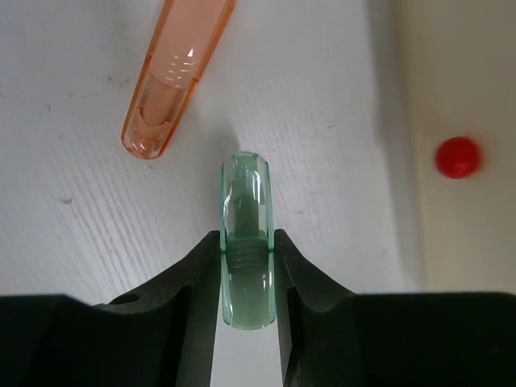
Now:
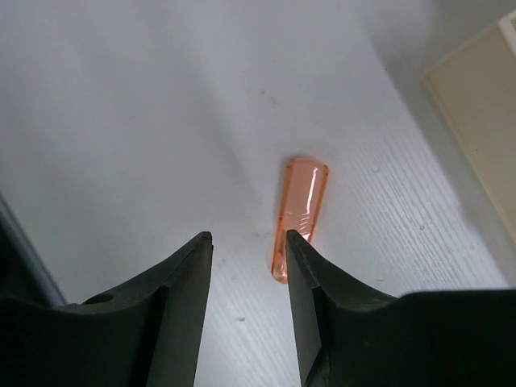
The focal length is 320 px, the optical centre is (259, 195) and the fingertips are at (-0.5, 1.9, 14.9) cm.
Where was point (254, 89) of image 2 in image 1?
out of view
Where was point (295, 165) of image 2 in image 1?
out of view
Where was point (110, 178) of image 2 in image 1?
out of view
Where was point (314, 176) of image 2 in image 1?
[209, 7]
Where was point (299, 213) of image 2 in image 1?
[179, 54]
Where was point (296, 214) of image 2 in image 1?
[174, 54]
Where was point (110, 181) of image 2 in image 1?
out of view
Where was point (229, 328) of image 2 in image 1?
[45, 211]
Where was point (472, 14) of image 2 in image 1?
out of view
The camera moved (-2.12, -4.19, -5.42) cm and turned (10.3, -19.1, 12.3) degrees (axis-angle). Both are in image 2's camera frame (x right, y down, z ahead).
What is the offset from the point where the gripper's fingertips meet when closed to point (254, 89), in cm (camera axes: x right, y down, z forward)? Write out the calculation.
Match in image 1: out of view, so can't triangulate
Depth ≈ 20.8 cm
Right of the camera = (x − centre x) × depth ÷ focal length = (254 − 259) × 20.8 ÷ 320 = -0.3 cm
Down from the camera = (y − centre y) × depth ÷ focal length = (89 − 195) × 20.8 ÷ 320 = -6.9 cm
From the fingertips = (right, down, depth) − fingertips = (-0.3, -6.9, 20.8) − (-0.5, 1.9, 14.9) = (0.2, -8.8, 5.9) cm
If I closed now, would that point be between the fingertips? no
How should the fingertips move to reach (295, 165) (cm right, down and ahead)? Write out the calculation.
Match in image 1: out of view, so can't triangulate
Depth ≈ 20.2 cm
Right of the camera = (x − centre x) × depth ÷ focal length = (295 − 259) × 20.2 ÷ 320 = 2.3 cm
Down from the camera = (y − centre y) × depth ÷ focal length = (165 − 195) × 20.2 ÷ 320 = -1.9 cm
From the fingertips = (right, down, depth) − fingertips = (2.3, -1.9, 20.2) − (-0.5, 1.9, 14.9) = (2.8, -3.8, 5.3) cm
If I closed now, would that point be between the fingertips? no
